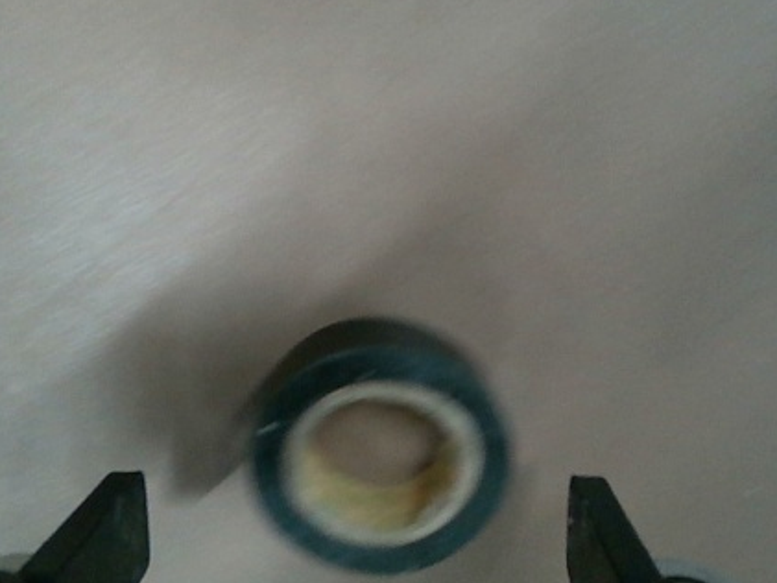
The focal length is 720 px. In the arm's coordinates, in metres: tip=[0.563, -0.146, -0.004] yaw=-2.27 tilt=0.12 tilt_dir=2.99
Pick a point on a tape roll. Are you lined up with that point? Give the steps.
Tape roll: pixel (381, 445)
Going straight down, the gripper lands at: (357, 521)
Gap right in the picture ≈ 0.006 m
Gap up in the picture ≈ 0.019 m
Picture right, in the arm's axes = (cos(yaw), sin(yaw)) = (cos(-2.27), sin(-2.27)) = (-0.644, -0.765)
Picture up, in the arm's axes = (-sin(yaw), cos(yaw)) = (0.765, -0.644)
Move = gap right × picture right + gap up × picture up = 0.006 × (-0.644, -0.765) + 0.019 × (0.765, -0.644) = (0.011, -0.017) m
Target = tip + move = (0.563, -0.146) + (0.011, -0.017) = (0.574, -0.163) m
Length of the move = √(0.011² + (-0.017)²) = 0.02025 m
Lined up (within 0.02 m)? 0.02025 ≥ 0.02, so no
